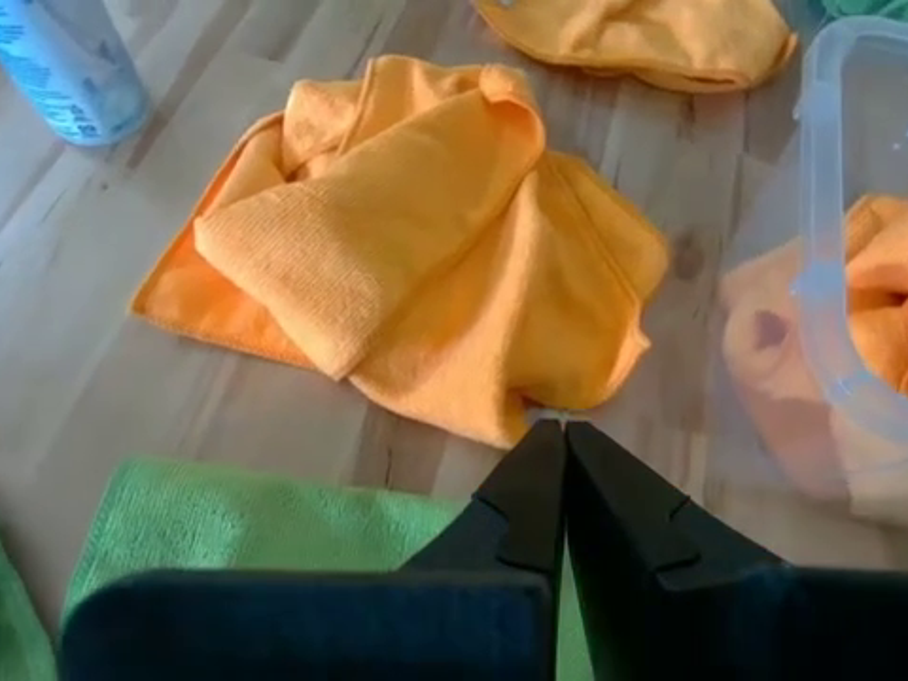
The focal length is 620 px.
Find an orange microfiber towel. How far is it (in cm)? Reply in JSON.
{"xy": [409, 254], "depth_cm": 30.4}
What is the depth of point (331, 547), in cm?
26.2
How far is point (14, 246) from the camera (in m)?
0.328
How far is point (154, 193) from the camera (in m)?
0.352
